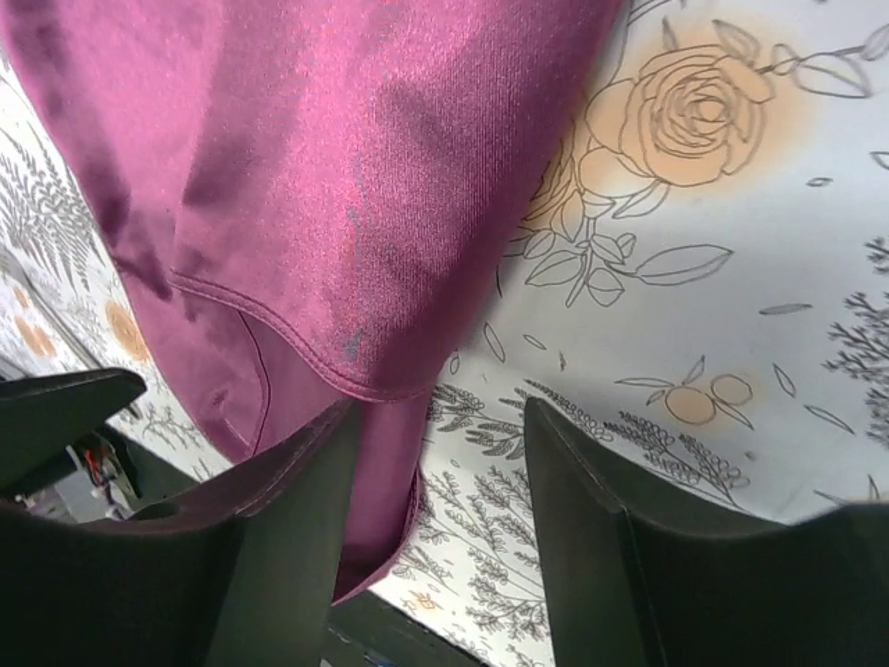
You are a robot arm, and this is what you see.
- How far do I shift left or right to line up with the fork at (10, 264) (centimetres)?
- 32.0 centimetres to the left
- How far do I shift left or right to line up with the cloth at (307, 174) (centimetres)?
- 3.8 centimetres to the left
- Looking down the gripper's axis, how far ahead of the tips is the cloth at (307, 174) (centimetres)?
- 5.6 centimetres
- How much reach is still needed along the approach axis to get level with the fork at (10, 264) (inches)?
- 8.5 inches
